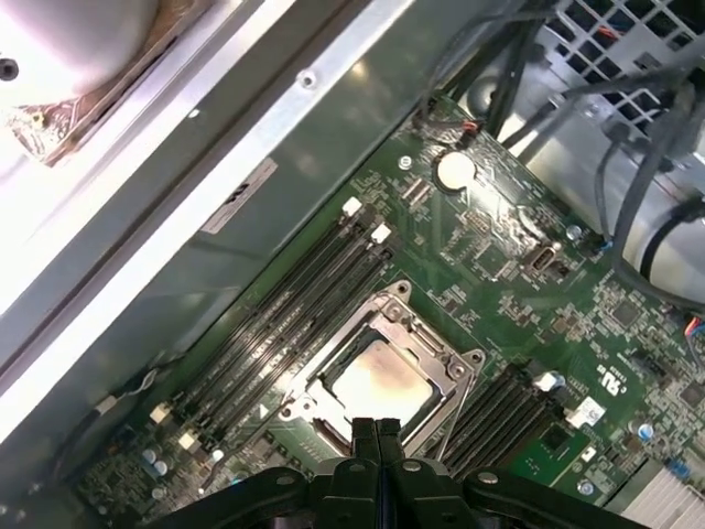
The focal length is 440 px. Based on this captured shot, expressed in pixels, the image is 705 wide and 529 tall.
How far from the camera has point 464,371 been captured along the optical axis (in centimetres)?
23.3

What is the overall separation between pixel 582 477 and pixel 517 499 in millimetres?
176

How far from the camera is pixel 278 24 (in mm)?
93

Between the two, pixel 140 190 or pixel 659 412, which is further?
pixel 659 412

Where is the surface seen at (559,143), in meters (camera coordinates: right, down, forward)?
(0.123, -0.074, 0.255)

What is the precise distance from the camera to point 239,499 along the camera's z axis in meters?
0.095

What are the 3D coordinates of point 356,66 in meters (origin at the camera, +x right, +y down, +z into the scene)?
(0.001, -0.046, 0.099)

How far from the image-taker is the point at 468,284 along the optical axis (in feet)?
0.791

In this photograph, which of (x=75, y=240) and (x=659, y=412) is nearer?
(x=75, y=240)

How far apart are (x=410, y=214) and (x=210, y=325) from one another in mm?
127

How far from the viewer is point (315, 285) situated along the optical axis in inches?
9.46

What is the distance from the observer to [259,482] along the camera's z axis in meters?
0.102

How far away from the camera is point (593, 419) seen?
0.782 ft

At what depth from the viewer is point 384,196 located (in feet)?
0.796

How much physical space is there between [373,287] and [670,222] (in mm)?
174

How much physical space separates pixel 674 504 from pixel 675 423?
1.61 inches

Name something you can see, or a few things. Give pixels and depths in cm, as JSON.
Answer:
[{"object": "thin silvery metal cpu cover", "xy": [440, 376], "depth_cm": 23.3}]

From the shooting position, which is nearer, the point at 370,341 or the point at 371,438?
the point at 371,438
